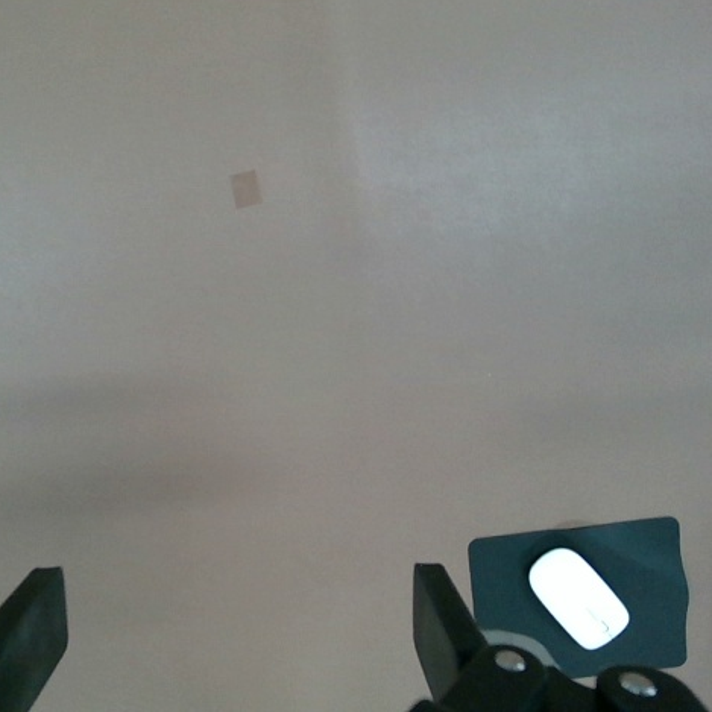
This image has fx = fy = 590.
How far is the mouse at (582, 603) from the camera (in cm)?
57.9
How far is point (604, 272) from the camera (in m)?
0.535
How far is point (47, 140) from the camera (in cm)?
52.2
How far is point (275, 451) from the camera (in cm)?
56.0
